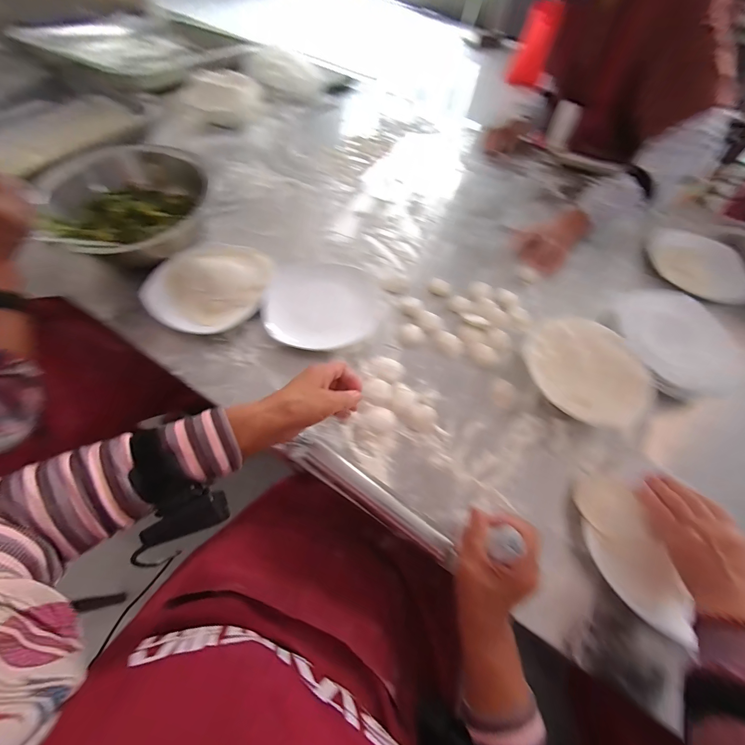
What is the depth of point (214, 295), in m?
0.511
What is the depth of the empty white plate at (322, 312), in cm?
54.7
